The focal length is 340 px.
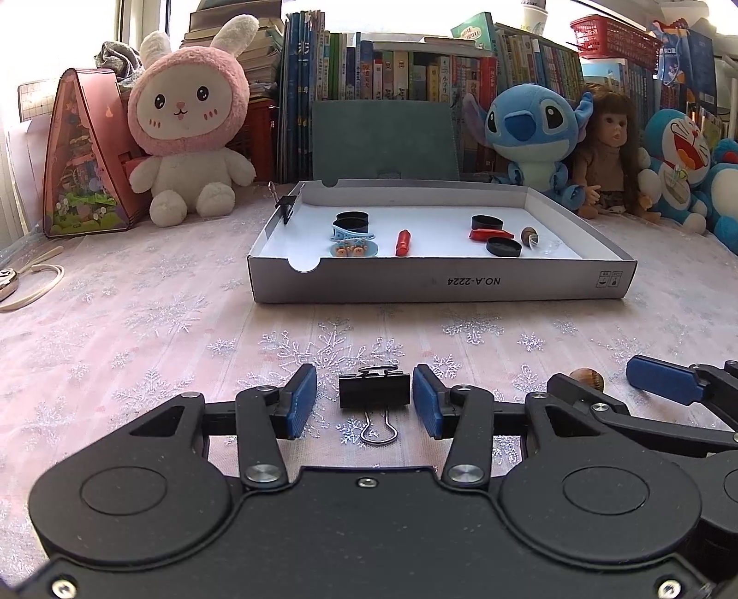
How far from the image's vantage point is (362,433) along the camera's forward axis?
143mm

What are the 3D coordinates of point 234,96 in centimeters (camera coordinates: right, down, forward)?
(-16.5, -24.2, 35.6)

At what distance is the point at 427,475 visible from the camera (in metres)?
0.060

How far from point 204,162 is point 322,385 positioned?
0.362 metres

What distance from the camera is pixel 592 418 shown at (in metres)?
0.075

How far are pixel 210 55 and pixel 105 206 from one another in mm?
247

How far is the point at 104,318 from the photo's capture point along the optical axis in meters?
0.207

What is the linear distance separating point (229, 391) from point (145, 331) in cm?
8.9

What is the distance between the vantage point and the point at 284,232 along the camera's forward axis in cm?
31.8

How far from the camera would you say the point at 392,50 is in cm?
46.7

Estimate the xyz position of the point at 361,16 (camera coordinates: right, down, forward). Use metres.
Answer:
(-0.014, -0.644, 0.618)

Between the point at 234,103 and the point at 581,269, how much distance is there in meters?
0.416

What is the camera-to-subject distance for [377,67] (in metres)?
0.479

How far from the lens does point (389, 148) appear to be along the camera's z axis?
1.556ft

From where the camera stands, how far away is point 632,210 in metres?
0.464

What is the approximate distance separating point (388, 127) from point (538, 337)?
395mm

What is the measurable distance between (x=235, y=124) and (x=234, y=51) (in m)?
0.113

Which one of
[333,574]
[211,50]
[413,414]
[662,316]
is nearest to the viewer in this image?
[333,574]

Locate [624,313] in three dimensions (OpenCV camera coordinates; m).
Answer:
(0.208, 0.018, 0.221)

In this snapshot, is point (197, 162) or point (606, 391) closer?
point (606, 391)

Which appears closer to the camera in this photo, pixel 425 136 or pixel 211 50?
pixel 211 50

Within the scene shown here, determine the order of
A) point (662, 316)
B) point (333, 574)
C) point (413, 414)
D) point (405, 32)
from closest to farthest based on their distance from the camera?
point (333, 574) < point (413, 414) < point (662, 316) < point (405, 32)

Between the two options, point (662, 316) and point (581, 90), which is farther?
point (581, 90)
